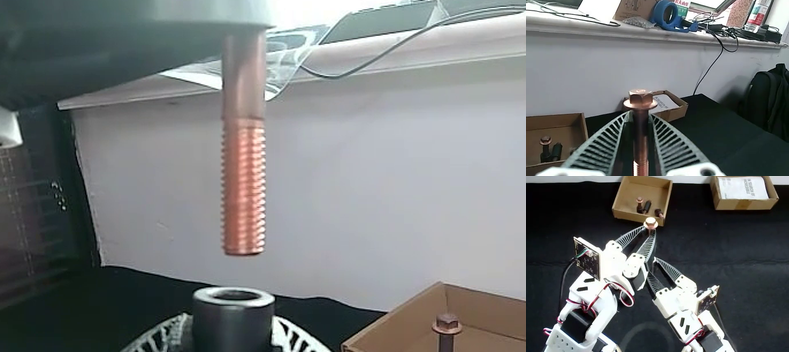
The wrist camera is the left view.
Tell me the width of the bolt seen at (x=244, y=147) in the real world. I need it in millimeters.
10mm
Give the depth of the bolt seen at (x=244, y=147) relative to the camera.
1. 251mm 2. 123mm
2. 123mm
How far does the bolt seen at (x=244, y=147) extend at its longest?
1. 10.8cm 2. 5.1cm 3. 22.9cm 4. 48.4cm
2. 5.1cm
